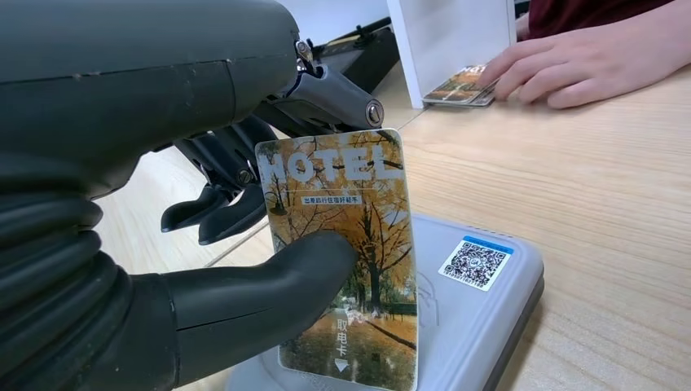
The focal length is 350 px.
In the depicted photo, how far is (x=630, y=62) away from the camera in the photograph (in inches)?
10.39

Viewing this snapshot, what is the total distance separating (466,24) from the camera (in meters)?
0.39

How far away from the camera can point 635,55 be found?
0.26 metres

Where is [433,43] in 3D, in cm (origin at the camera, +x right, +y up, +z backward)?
(9.1, 15.6, -36.4)

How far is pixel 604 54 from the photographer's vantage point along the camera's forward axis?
26.8 centimetres

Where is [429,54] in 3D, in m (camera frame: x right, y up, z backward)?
(0.087, 0.144, -0.364)

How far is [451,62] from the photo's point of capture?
1.260 feet

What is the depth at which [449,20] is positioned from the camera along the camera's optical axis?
1.218ft

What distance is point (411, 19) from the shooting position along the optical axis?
0.34 m

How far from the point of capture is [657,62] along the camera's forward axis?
262 millimetres

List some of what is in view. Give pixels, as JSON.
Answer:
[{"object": "reader", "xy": [481, 294]}, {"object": "card", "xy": [359, 221]}]
